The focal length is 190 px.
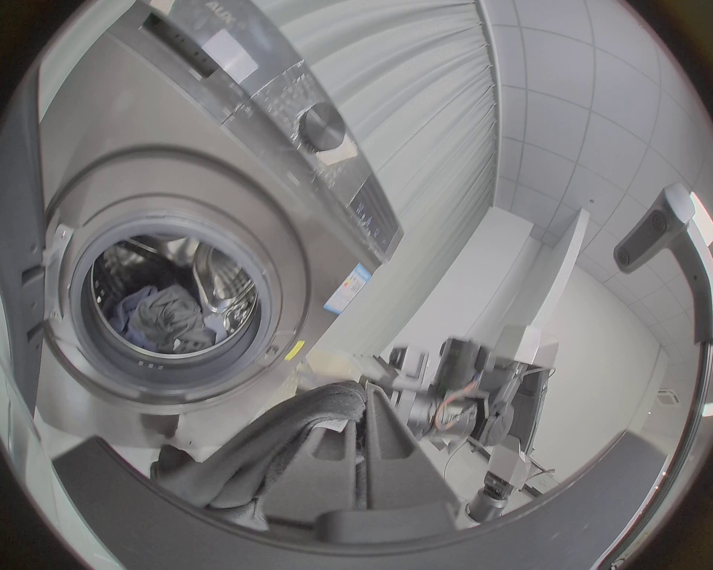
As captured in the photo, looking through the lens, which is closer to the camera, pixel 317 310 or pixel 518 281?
pixel 317 310

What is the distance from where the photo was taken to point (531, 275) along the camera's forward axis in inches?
80.90

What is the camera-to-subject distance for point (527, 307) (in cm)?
194.9

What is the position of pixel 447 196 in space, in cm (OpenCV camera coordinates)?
(78.0, -75.4, 147.0)

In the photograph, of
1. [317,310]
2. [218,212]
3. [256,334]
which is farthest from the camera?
[317,310]

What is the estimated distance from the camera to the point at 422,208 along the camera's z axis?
4.393 feet

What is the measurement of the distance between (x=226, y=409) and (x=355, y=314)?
1.215m

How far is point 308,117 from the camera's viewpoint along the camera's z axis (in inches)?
6.67

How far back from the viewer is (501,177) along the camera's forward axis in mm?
2020

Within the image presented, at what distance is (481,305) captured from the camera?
2.118 metres

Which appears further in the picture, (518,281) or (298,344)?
(518,281)

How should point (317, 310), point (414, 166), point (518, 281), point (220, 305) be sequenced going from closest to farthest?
point (317, 310) → point (220, 305) → point (414, 166) → point (518, 281)

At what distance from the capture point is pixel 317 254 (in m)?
0.310

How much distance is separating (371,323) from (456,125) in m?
1.802

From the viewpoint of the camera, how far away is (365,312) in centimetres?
163.0

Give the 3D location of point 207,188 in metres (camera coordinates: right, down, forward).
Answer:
(-0.166, -0.108, 0.170)

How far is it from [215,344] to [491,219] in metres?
3.280

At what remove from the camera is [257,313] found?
325 millimetres

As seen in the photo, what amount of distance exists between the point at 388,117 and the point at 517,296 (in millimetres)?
2521

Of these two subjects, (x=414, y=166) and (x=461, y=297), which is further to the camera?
(x=461, y=297)

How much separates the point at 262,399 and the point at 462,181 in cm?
206.3

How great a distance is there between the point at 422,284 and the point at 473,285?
2.532 ft

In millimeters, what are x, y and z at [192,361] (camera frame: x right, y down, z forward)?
(-344, 163, 312)
